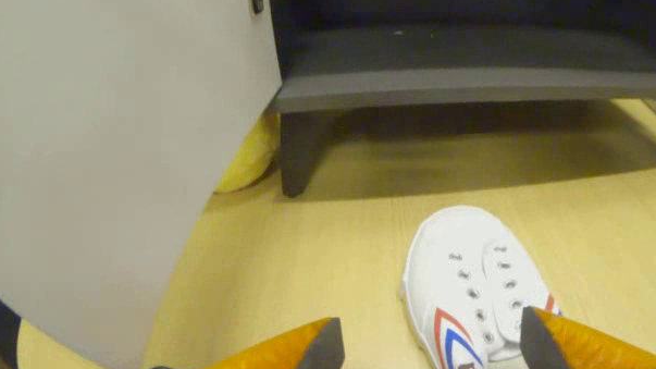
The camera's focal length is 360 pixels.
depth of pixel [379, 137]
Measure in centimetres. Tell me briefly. Pixel [379, 137] lies at roughly 42.6 centimetres from the camera.
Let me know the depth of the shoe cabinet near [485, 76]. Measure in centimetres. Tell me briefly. The distance between the lens and the shoe cabinet near [485, 76] is 25.0 centimetres.
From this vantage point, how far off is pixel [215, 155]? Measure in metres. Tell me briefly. The distance between the lens and pixel [215, 155] is 0.196 metres.
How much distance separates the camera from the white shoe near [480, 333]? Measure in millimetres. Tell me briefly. The white shoe near [480, 333] is at a depth of 171 millimetres.
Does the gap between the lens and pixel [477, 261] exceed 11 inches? no
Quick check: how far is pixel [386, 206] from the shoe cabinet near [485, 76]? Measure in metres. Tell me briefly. Pixel [386, 206] and the shoe cabinet near [485, 76] sit about 0.164 metres from each other.
